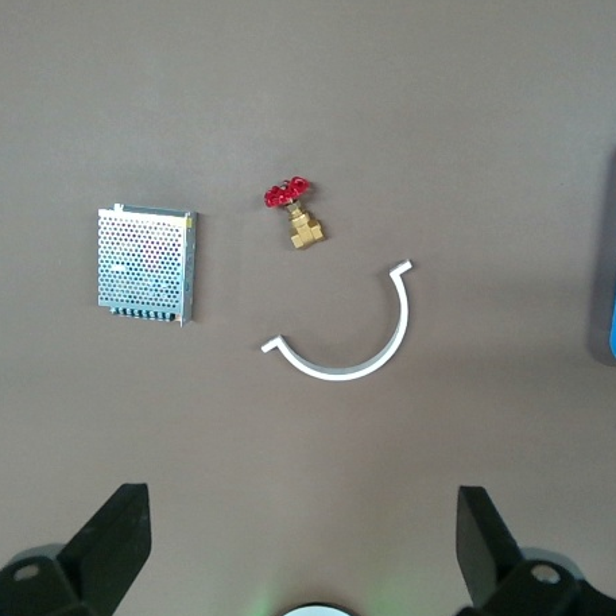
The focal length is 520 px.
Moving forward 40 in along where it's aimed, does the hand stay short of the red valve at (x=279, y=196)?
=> No
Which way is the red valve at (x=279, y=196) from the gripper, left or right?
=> left
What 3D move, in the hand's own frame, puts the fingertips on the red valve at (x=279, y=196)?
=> Left: 2.0 in, up: 6.2 in and forward: 16.3 in
